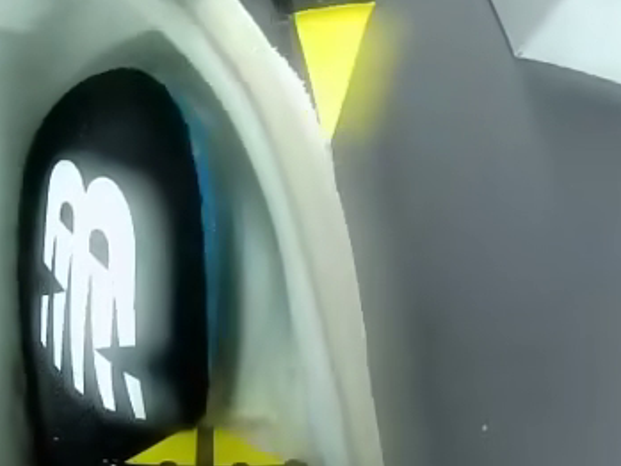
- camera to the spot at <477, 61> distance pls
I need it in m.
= 0.12
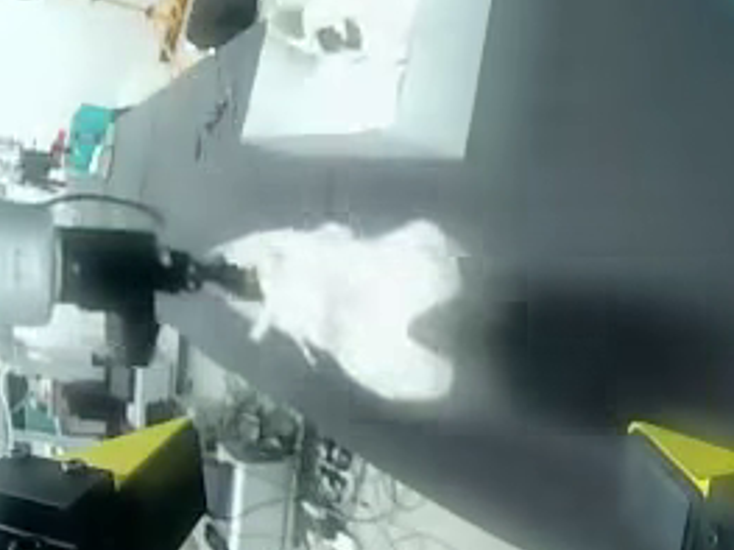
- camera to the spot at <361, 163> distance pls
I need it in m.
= 0.76
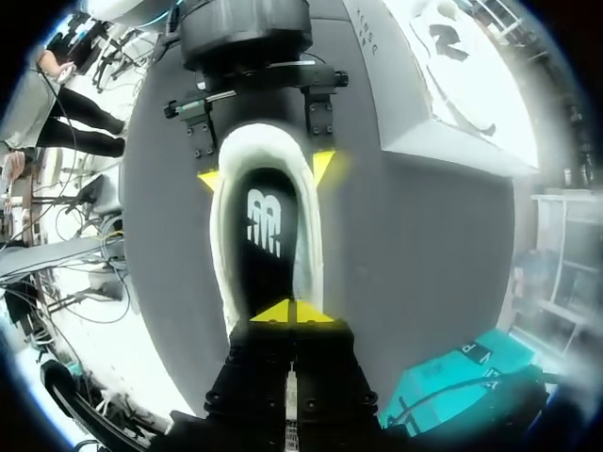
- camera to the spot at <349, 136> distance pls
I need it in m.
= 0.21
